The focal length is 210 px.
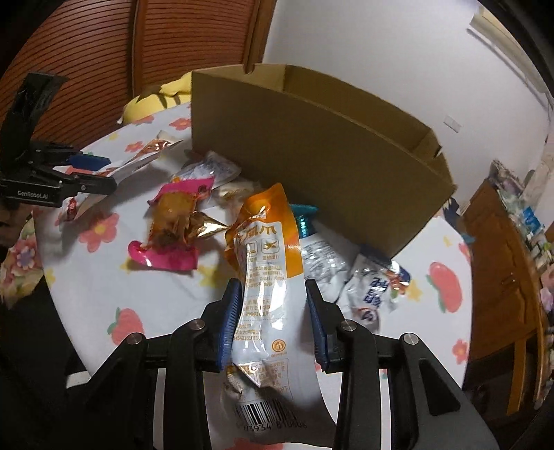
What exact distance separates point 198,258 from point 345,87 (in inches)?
14.67

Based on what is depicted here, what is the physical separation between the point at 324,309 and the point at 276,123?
0.553 feet

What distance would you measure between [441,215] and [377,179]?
1120mm

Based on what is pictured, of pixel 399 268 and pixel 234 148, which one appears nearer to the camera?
pixel 399 268

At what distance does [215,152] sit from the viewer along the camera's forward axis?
258 mm

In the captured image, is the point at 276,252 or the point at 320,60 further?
the point at 320,60

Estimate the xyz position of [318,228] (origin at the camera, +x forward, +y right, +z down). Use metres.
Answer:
(0.231, 0.053, -0.002)

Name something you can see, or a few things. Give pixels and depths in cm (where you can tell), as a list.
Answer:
- pink pack (173, 225): 16.1 cm
- wooden cabinet (502, 263)
- orange-and-white snack pack (270, 277): 11.0 cm
- open cardboard box (312, 145): 18.2 cm
- flower-print cloth (104, 284): 14.4 cm

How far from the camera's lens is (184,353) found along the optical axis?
0.060 meters

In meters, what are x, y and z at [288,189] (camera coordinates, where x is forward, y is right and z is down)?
(0.235, 0.020, -0.044)

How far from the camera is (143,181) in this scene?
0.754 ft

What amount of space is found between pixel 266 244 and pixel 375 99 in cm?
35.0

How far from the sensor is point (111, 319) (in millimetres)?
128

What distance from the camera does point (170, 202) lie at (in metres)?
0.172

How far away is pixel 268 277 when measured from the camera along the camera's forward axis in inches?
4.31

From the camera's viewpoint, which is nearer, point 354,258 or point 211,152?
point 354,258

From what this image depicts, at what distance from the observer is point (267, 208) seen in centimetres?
14.1

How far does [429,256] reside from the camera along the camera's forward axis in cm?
23.8
